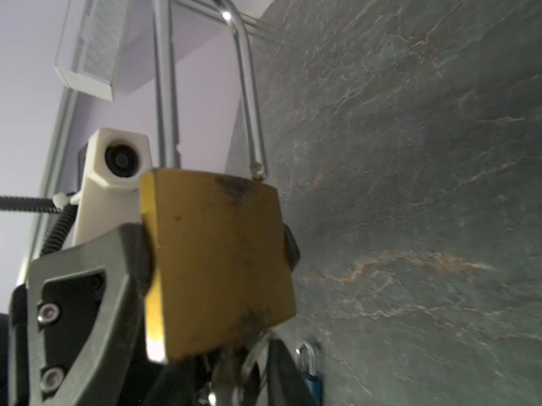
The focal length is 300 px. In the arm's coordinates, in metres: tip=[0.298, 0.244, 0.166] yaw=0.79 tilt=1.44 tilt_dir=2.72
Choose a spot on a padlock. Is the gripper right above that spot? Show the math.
Padlock: pixel (214, 261)
Where the gripper would land: (226, 356)
Offset right in the picture ≈ 0.023 m (measured parallel to the ground, though from here the point appears left of the landing spot)
Offset up in the picture ≈ 0.017 m
Picture right, in the arm's axes = (cos(yaw), sin(yaw)) = (cos(0.79), sin(0.79)) = (0.704, 0.710)
Picture up, in the arm's axes = (-sin(yaw), cos(yaw)) = (-0.710, 0.704)
Move = offset right × picture right + offset up × picture up = 0.023 × (0.704, 0.710) + 0.017 × (-0.710, 0.704) = (0.004, 0.028) m
Goal = tip + move = (0.298, 0.244) + (0.004, 0.028) = (0.302, 0.272) m
Length of the move = √(0.004² + 0.028²) = 0.028 m
Lined up (within 0.02 m)? 0.028 ≥ 0.02, so no
